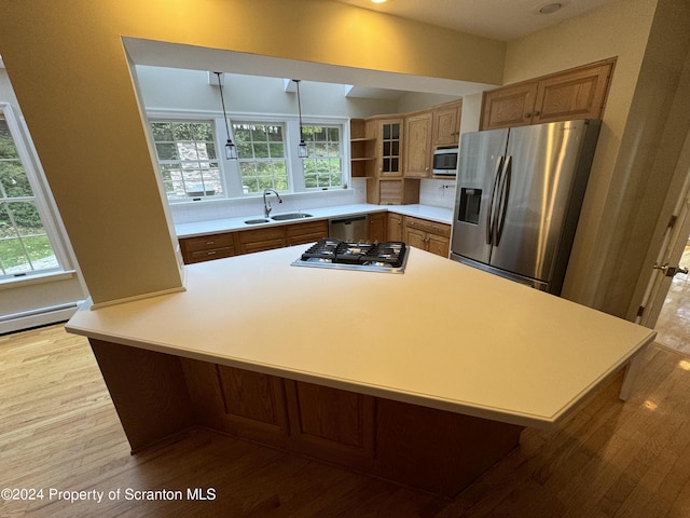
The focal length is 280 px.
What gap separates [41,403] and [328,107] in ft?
13.5

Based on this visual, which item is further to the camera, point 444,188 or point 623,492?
point 444,188

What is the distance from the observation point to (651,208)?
2.09 m

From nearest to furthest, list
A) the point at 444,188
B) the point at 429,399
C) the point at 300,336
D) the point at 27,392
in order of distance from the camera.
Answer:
the point at 429,399 < the point at 300,336 < the point at 27,392 < the point at 444,188

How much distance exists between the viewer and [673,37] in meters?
1.71

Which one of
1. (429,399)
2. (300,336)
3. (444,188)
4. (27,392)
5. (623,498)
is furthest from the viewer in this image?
(444,188)

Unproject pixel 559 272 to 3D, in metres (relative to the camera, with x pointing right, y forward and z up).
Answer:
(1.58, 2.10, -0.10)

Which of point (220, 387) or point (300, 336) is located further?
point (220, 387)

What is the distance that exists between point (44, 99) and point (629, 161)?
10.3 ft

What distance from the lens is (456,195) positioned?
8.86 ft

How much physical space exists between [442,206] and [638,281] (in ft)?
7.15

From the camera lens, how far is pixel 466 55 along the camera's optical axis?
2.13 m

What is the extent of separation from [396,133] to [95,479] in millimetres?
4305

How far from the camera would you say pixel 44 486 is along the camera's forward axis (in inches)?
57.9

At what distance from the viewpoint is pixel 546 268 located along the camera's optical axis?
6.81 ft

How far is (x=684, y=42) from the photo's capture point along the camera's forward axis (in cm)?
176

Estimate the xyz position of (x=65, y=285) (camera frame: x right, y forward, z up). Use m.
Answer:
(-2.91, 2.96, -0.27)

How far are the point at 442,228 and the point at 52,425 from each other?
3606 millimetres

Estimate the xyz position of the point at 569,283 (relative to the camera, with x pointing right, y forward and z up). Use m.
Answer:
(1.70, 2.15, -0.18)

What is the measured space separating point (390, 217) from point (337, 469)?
316 centimetres

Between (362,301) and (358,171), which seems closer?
(362,301)

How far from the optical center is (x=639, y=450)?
155cm

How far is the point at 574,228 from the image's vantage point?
2.04 meters
